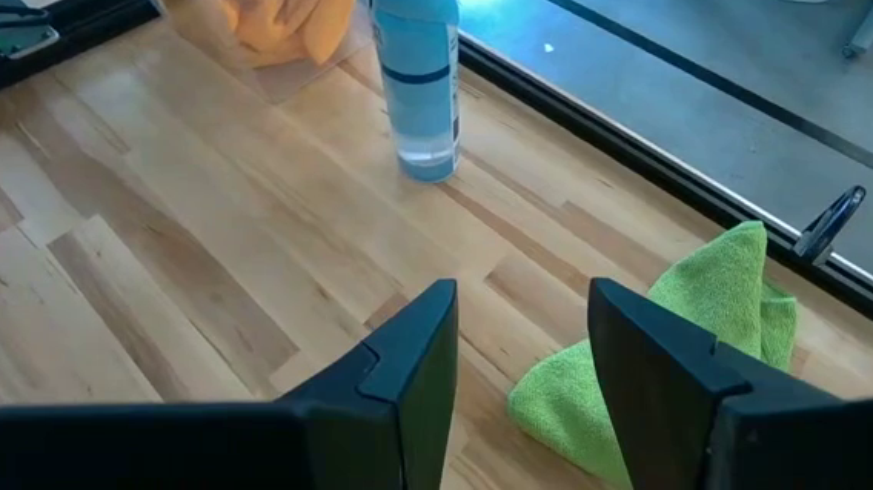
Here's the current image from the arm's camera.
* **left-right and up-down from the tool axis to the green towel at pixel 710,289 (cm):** right: 16 and down: 13
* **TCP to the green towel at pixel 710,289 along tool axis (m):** 0.24
